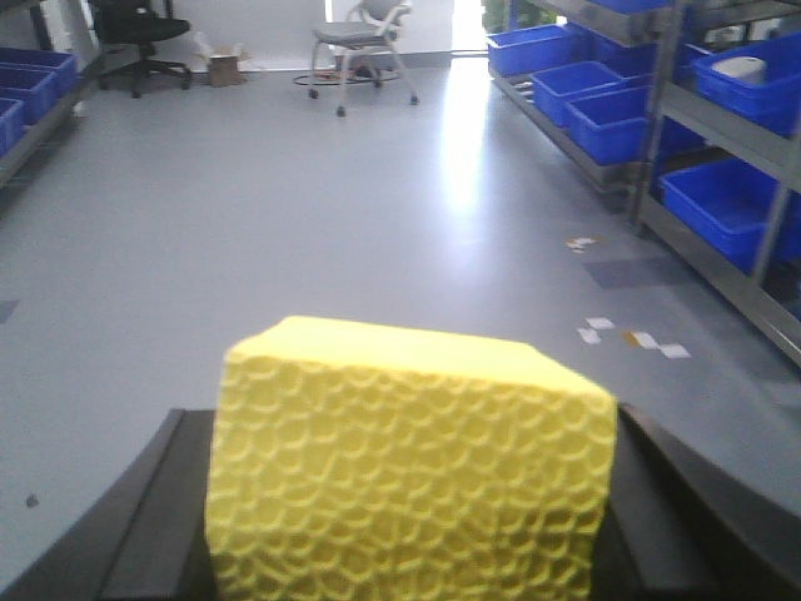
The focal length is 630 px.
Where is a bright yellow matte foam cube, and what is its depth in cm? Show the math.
Pixel: (393, 463)
Endpoints: (212, 458), (611, 458)
Size in pixels = 611 − 212 = 399 px
Actual size ≈ 5.2 cm
Depth = focal length × actual size / size in pixels = 630 × 5.2 / 399 = 8.2 cm
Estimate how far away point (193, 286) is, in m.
2.092
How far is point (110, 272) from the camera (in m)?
2.175
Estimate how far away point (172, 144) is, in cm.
329.4
